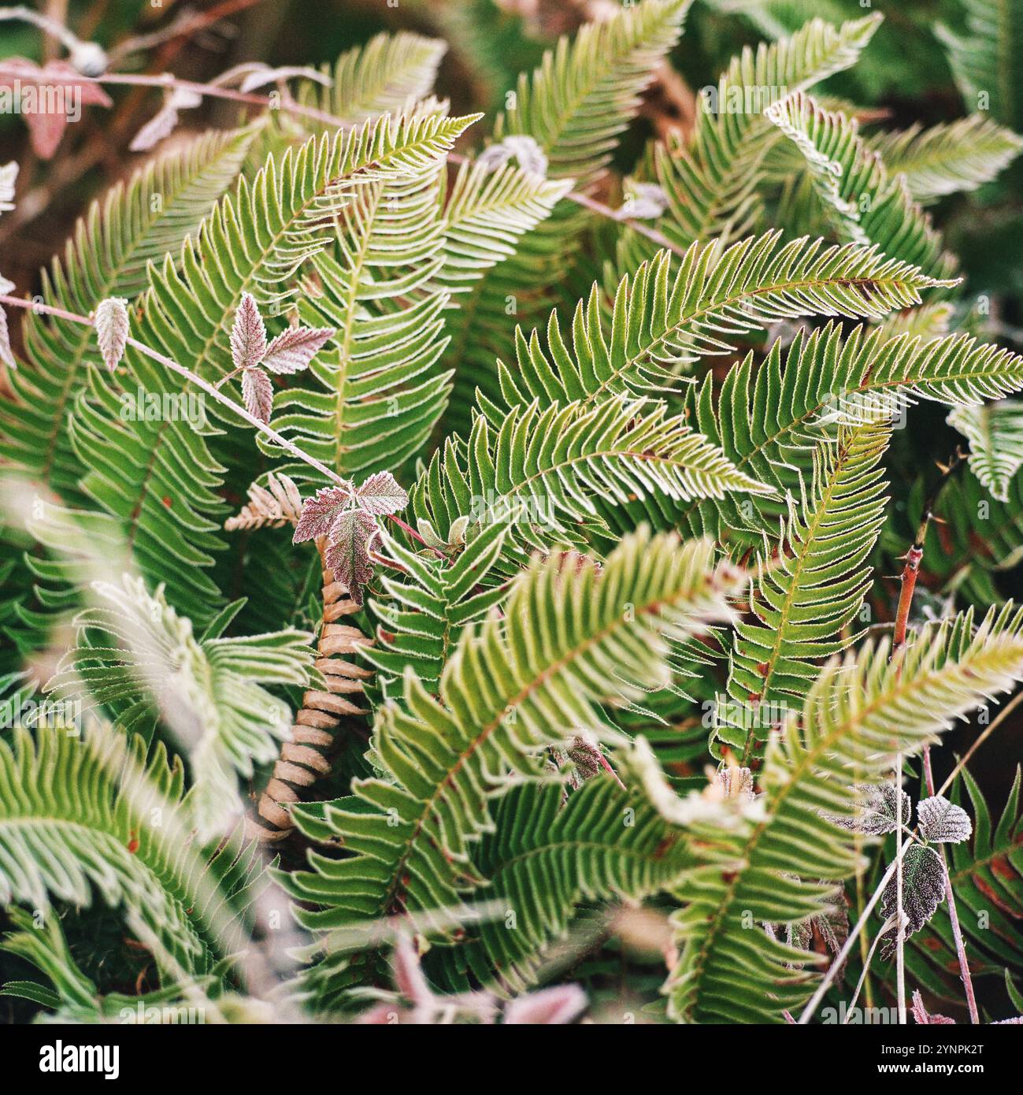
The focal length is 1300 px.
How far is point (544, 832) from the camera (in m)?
0.43
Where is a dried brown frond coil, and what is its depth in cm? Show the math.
Pixel: (314, 713)
Opposite edges: (272, 841), (320, 539)
Apparent size = √((320 - 272)² + (841 - 539)²) = 306 px
Physical size ≈ 11.2 cm
Depth = focal length × physical size / apparent size = 1300 × 11.2 / 306 = 47.6 cm
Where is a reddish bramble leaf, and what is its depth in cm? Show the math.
Pixel: (351, 551)
Opposite edges: (353, 510), (356, 603)
Apparent size = √((356 - 353)² + (603 - 510)²) = 93 px
Physical size ≈ 3.3 cm
Depth = focal length × physical size / apparent size = 1300 × 3.3 / 93 = 46.1 cm
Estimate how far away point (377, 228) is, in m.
0.50
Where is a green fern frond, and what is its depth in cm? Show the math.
Pixel: (199, 337)
Opposite edges: (125, 535), (383, 118)
Apparent size = √((383 - 125)² + (535 - 118)²) = 490 px
Physical size ≈ 19.2 cm
Depth = focal length × physical size / apparent size = 1300 × 19.2 / 490 = 50.9 cm
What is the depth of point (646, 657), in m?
0.39
